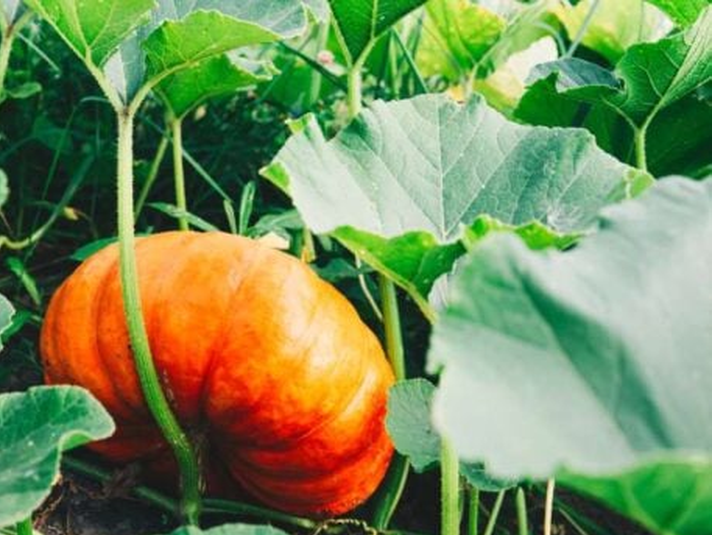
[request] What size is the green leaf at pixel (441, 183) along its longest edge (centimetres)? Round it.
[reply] 30
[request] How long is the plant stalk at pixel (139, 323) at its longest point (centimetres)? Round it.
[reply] 34
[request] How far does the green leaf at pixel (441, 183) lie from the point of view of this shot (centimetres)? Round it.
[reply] 133
